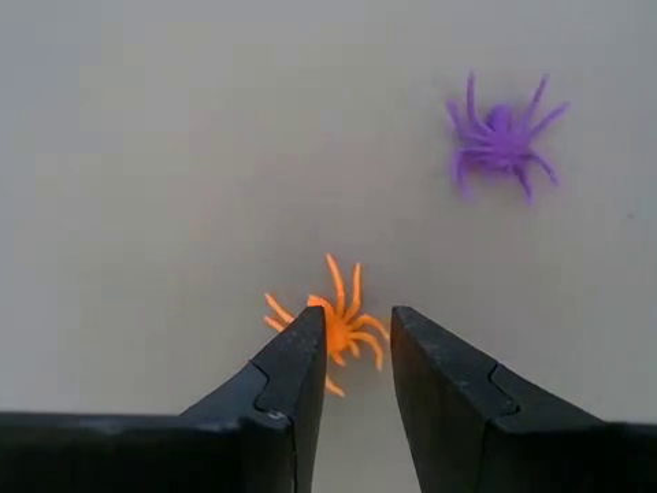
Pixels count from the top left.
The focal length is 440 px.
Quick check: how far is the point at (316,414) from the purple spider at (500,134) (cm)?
Roughly 7.7 centimetres.

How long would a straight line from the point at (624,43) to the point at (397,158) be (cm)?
Roughly 6.1 centimetres.

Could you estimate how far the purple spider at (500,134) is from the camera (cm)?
Roughly 10.9 centimetres.

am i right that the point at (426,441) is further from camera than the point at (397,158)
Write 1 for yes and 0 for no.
0

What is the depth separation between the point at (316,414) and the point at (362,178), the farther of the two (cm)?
Roughly 2.2 centimetres.

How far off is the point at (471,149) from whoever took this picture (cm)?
Roughly 10.9 centimetres.

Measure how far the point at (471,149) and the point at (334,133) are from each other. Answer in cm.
Roughly 3.3 centimetres.

